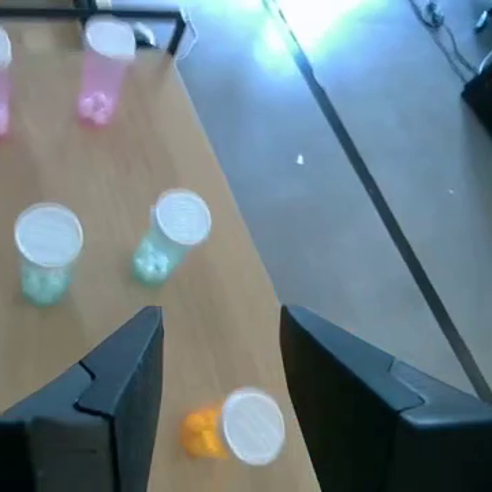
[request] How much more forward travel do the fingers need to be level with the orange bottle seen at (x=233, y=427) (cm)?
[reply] 3.8 centimeters
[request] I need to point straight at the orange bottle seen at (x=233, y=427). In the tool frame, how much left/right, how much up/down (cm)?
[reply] right 0.7 centimeters / down 6.8 centimeters
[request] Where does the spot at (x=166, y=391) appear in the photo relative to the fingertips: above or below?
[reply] below
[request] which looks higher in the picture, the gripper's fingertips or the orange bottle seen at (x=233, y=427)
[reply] the gripper's fingertips
